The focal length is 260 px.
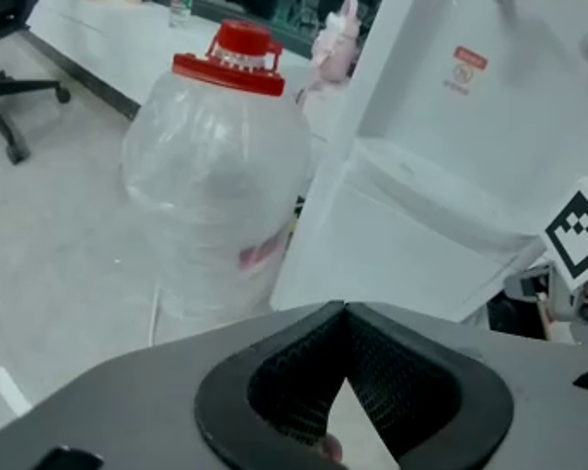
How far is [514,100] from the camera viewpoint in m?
0.173

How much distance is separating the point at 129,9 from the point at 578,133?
52.75 inches

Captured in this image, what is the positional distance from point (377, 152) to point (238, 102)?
0.521 feet

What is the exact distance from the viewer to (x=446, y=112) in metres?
0.216

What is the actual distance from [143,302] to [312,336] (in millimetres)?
561

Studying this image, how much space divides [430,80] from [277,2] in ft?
3.047

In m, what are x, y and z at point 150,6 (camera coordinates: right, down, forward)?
(-0.671, -0.922, 0.795)

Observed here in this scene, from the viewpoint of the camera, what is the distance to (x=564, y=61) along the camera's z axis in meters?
0.123

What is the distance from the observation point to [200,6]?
799 millimetres

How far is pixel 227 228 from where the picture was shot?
33.9cm

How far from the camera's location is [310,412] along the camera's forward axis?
0.093 m

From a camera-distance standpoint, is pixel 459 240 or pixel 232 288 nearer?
pixel 459 240

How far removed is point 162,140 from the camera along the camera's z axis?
0.825ft

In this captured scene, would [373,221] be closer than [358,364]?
No

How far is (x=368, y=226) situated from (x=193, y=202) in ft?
0.691

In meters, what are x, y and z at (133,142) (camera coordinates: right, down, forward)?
(-0.191, -0.098, 0.273)

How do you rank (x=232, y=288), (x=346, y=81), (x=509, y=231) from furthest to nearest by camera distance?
(x=346, y=81) → (x=232, y=288) → (x=509, y=231)

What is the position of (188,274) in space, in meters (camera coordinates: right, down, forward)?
(-0.166, 0.065, 0.414)

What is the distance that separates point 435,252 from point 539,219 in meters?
0.131

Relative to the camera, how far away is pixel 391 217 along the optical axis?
0.295 meters

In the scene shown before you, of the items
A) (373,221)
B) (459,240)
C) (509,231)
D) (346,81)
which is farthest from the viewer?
(346,81)

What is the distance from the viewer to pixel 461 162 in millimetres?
240
